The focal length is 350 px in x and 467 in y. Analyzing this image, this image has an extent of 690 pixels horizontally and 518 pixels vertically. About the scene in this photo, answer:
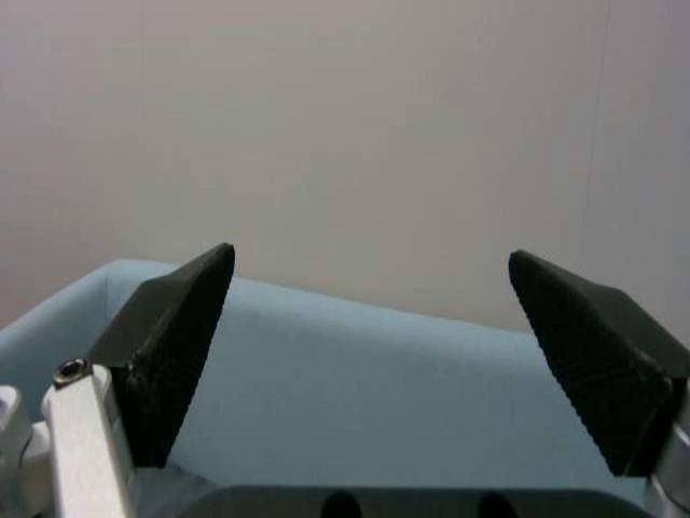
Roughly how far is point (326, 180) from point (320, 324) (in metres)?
0.26

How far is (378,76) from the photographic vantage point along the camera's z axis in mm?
785

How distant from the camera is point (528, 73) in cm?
69.7

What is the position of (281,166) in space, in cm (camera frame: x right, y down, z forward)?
(-15.3, -18.0, 88.7)

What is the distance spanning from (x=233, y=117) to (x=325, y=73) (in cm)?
26.5

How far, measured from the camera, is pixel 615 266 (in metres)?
0.69

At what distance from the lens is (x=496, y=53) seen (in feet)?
2.33

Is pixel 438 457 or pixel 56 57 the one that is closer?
pixel 438 457

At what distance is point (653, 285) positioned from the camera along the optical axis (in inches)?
26.55

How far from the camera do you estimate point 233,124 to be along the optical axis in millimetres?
915

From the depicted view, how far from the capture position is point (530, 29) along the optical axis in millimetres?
684

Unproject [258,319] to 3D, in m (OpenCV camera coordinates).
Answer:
(-0.196, 0.103, 0.818)

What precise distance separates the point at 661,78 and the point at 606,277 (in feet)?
0.94

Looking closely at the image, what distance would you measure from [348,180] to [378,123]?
0.12 metres

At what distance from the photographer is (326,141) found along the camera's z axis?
0.84m

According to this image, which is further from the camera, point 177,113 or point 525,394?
point 177,113

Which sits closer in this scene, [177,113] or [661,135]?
[661,135]

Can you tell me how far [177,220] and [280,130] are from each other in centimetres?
38.7

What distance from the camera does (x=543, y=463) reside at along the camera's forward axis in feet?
2.08

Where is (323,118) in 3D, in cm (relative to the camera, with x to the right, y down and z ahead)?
(-4.3, -25.7, 83.7)

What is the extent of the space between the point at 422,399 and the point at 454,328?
0.414 feet
